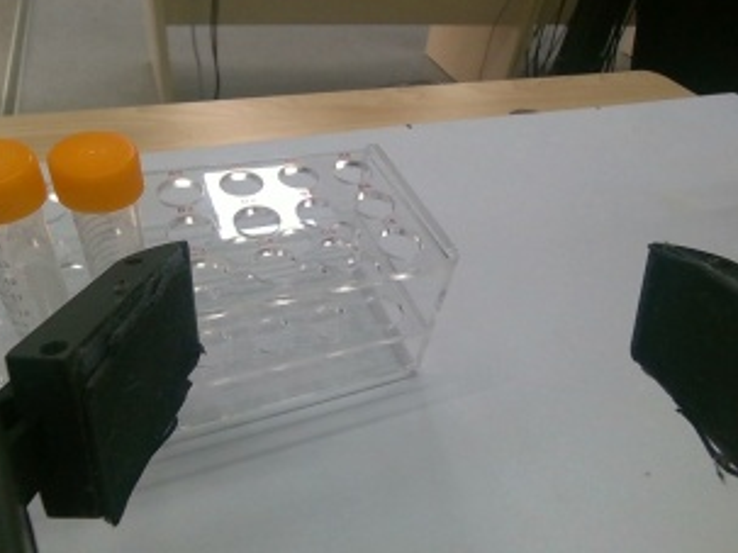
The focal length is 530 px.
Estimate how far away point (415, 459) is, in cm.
21.1
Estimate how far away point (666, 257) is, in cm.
9.1
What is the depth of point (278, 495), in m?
0.193
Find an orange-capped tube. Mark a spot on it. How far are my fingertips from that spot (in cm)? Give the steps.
Where the fingertips would meet: pixel (404, 295), depth ~ 11.4 cm
Orange-capped tube: pixel (93, 159), depth ~ 12.7 cm
Ahead = object depth - fingertip depth = 12.7 - 11.4 = 1.3 cm
Right of the fingertips ~ -7.4 cm
Down from the fingertips ~ -3.2 cm
Straight-line distance = sqrt(ahead**2 + right**2 + down**2) = sqrt(1.3**2 + (-7.4)**2 + (-3.2)**2) = 8.2 cm
